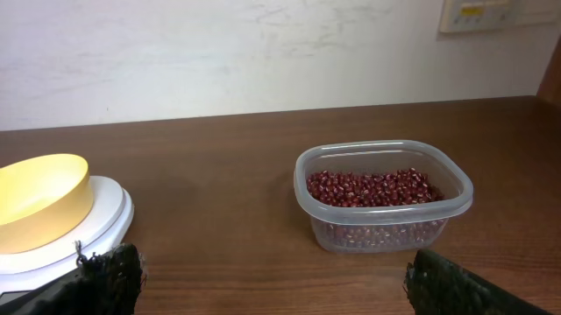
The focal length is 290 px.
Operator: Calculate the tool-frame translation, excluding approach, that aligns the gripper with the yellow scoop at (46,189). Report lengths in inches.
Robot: 10.8 to the left; 4.0 down
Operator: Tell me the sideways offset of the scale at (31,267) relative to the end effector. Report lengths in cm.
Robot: 23.0 to the left
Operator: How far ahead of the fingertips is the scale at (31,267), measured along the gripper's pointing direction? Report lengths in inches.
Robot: 4.8
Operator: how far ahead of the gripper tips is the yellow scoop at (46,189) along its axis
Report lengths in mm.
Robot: 213
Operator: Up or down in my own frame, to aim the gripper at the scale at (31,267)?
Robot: down
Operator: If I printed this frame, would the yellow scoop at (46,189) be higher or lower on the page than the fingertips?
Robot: higher
